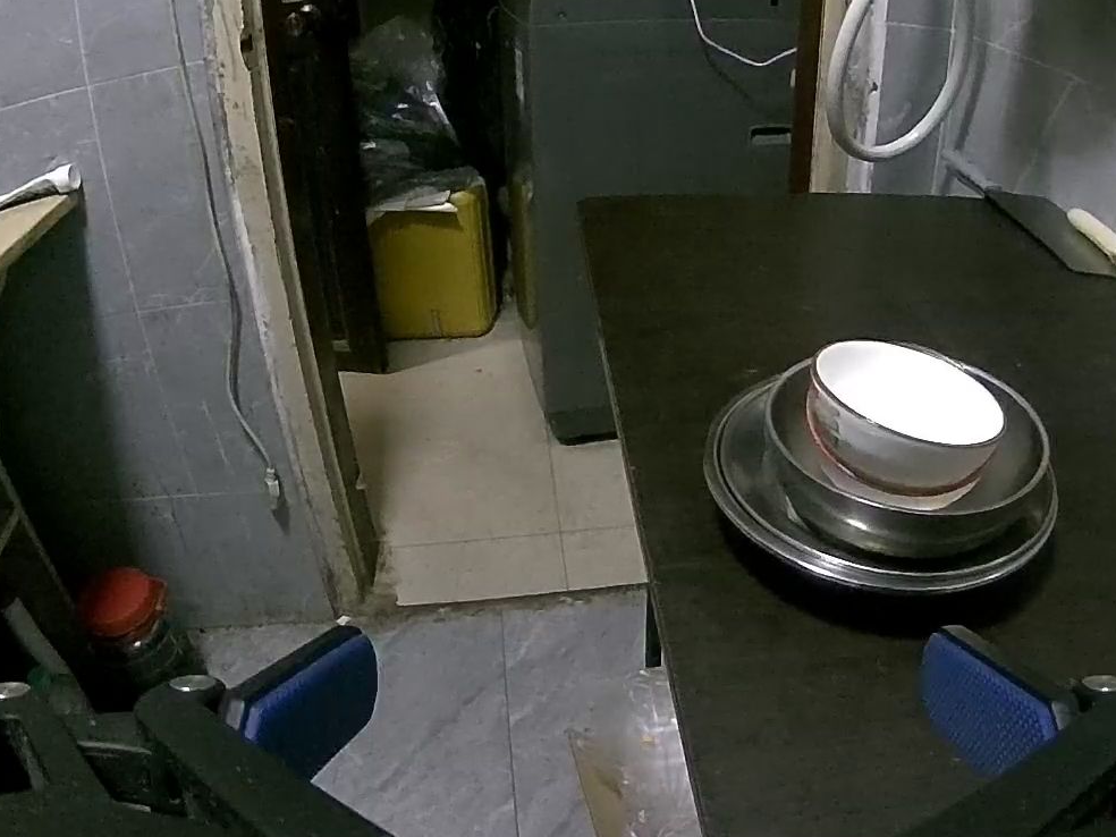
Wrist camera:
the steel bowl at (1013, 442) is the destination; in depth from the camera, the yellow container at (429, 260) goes closer
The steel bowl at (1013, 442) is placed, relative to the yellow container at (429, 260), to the right in this shot.
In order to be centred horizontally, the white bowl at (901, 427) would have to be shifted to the left.
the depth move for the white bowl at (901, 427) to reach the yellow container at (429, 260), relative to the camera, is farther
